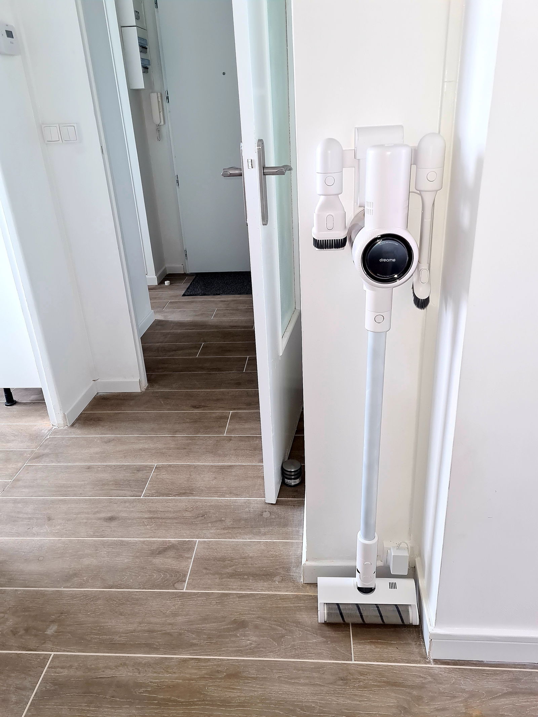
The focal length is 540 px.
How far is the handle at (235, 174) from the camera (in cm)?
151.3
